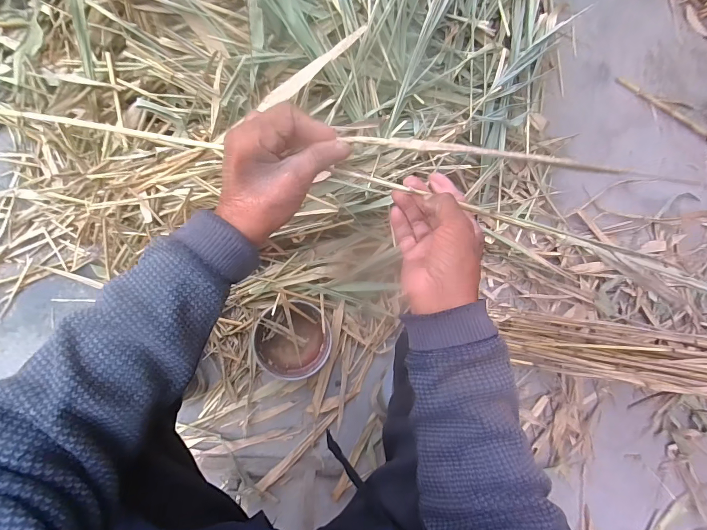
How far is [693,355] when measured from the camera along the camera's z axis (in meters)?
0.598

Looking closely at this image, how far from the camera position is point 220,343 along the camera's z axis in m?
0.744

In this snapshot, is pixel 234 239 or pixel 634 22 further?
pixel 634 22

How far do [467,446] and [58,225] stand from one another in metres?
0.846

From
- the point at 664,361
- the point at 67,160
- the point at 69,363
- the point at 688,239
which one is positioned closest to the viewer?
the point at 69,363

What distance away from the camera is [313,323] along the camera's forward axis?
0.780 metres

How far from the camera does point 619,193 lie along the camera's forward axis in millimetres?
911

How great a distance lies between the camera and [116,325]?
239mm

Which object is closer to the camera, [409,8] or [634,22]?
[409,8]

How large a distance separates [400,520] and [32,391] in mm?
338

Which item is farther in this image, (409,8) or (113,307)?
(409,8)

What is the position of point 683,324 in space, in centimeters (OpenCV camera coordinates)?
(84.3, 15.2, 88.6)

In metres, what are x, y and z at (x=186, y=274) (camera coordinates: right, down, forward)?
(-0.125, 0.007, 0.258)

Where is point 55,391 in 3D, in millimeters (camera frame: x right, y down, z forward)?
(-188, 80, 218)

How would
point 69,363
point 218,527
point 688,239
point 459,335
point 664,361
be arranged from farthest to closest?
1. point 688,239
2. point 664,361
3. point 218,527
4. point 459,335
5. point 69,363

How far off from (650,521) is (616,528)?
9.4 centimetres

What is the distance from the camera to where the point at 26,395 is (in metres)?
0.216

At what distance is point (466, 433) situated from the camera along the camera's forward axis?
28.2 centimetres

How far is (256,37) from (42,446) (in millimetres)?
636

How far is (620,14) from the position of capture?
0.965 meters

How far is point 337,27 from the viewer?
1.995 feet

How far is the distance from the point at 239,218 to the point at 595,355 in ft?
2.370

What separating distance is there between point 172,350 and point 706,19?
63.44 inches
